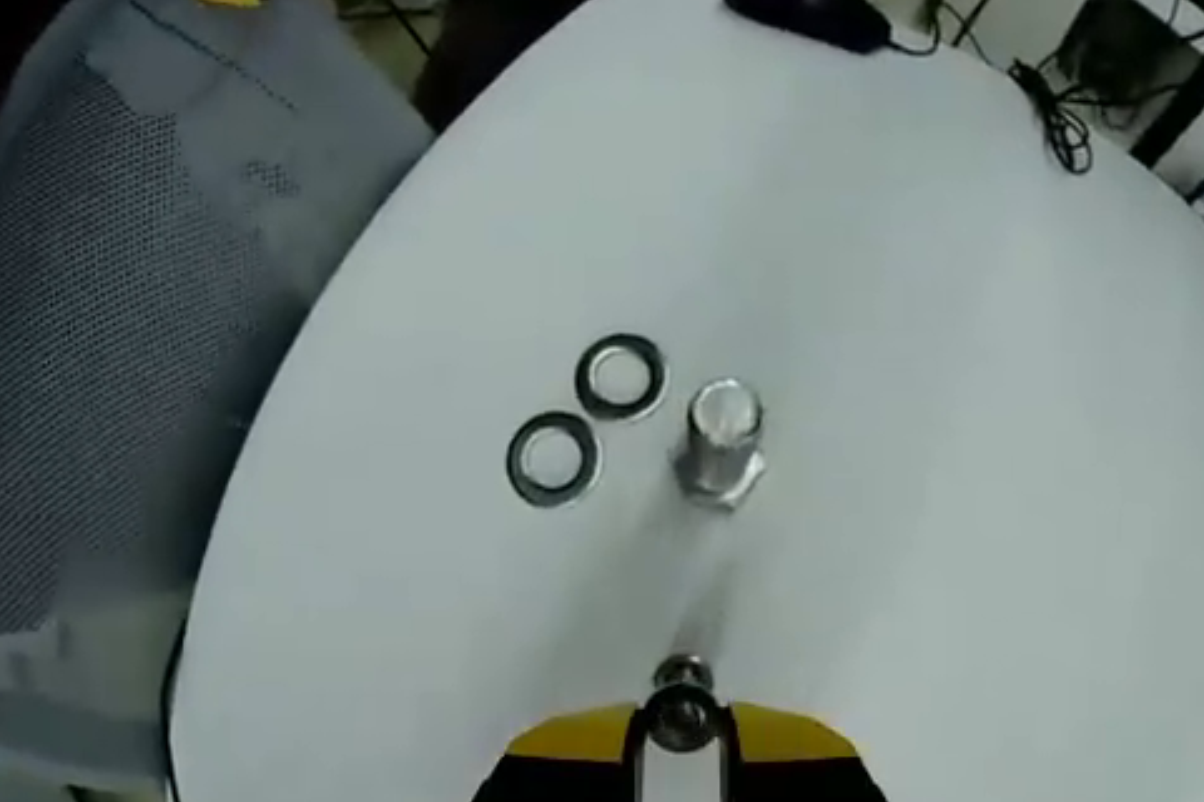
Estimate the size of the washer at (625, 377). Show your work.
True size ≈ 3.4 cm
Endpoints: (575, 377), (665, 377)
Size in the image = 665 - 575 = 90 px
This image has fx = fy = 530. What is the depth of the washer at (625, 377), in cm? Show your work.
Depth = focal length · true size / size in the image = 530 · 3.4 / 90 = 20.0 cm
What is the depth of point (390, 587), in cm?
18.9
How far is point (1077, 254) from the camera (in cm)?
20.5
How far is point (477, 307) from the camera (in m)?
0.210
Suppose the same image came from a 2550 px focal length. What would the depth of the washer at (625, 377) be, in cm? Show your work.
Depth = focal length · true size / size in the image = 2550 · 3.4 / 90 = 96.3 cm
